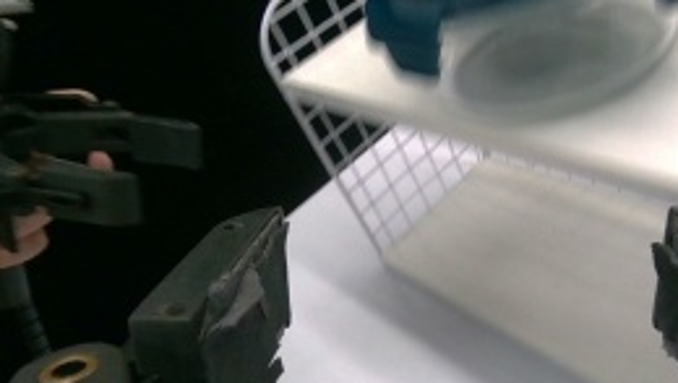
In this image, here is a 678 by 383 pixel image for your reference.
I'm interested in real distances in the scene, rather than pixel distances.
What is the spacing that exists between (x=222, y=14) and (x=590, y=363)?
3.449 ft

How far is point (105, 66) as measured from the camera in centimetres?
112.4

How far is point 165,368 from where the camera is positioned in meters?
0.07

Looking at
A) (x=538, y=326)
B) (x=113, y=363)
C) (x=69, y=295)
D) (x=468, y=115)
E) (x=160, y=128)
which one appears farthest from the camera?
(x=69, y=295)

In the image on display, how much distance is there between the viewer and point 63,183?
0.26m

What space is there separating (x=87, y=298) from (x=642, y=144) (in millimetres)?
1157

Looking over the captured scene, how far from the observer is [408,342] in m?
0.44

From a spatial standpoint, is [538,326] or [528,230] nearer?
[538,326]

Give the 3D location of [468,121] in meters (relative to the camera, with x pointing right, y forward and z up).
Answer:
(0.064, 0.275, 0.035)

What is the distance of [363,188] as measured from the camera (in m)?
0.62

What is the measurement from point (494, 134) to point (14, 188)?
20.9 cm

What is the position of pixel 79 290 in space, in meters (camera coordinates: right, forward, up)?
(-0.488, 1.158, -0.191)

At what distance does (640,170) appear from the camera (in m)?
0.20

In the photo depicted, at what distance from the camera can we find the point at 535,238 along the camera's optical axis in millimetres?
446

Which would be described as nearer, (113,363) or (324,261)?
(113,363)

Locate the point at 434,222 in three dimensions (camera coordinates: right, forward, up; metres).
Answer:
(0.089, 0.521, -0.029)

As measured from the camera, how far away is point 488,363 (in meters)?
0.40

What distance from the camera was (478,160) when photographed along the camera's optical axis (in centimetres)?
56.3

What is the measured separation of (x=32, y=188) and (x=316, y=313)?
0.30 metres

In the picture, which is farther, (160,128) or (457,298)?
(457,298)

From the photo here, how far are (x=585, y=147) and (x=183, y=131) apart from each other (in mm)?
210

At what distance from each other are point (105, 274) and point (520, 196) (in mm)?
929

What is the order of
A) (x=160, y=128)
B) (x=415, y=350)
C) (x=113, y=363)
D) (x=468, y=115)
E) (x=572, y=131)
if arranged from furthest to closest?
(x=415, y=350) > (x=160, y=128) > (x=468, y=115) > (x=572, y=131) > (x=113, y=363)
